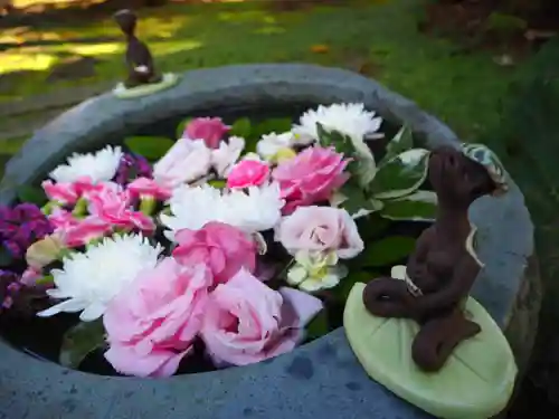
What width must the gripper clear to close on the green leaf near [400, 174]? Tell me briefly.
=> A grasp on the green leaf near [400, 174] requires a jaw opening of about 0.034 m.
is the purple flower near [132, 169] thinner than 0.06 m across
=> yep
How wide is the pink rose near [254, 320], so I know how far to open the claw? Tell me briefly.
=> The breadth of the pink rose near [254, 320] is about 0.092 m.
